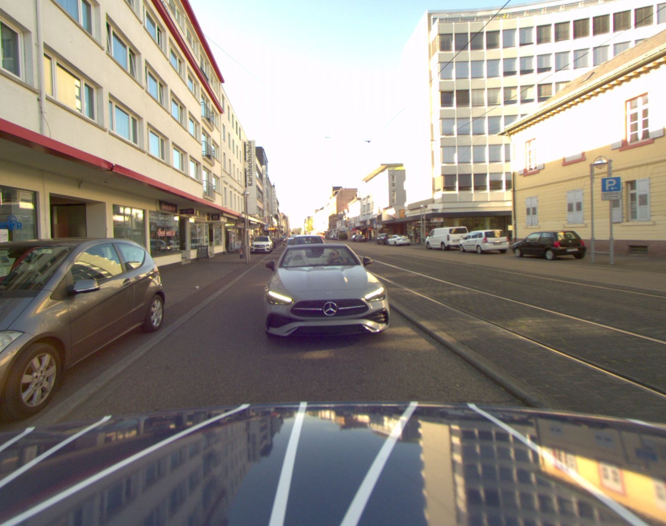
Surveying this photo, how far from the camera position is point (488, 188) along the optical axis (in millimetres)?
38692

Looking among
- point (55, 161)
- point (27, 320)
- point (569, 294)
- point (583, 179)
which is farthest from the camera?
point (583, 179)

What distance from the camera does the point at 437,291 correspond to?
909cm

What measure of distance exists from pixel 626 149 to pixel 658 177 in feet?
6.84

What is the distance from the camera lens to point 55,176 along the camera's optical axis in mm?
7712

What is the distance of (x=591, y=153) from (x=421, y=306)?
18.6 metres

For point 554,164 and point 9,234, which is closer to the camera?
point 9,234

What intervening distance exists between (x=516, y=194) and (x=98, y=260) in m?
27.6

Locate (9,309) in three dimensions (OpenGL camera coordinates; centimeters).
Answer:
(-304, -44, -283)

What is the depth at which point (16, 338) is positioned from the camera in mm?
2667

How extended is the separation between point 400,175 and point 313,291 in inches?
2230

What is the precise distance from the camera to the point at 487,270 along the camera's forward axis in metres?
13.5

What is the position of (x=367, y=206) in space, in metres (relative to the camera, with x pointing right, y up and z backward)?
(7.50, 13.23, -75.57)

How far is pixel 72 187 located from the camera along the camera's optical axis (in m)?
8.75

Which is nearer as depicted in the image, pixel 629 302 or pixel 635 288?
pixel 629 302

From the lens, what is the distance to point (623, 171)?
17554mm

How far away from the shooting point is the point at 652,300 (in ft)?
25.4

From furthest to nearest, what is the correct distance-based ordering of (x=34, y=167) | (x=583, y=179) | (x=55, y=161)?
(x=583, y=179) > (x=34, y=167) > (x=55, y=161)

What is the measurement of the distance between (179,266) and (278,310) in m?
14.9

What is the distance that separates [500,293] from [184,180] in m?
17.0

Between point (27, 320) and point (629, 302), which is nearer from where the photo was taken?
point (27, 320)

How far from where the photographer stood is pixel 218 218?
23.5 metres

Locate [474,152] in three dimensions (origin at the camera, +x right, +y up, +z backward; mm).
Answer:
(15812, 12623, -37905)
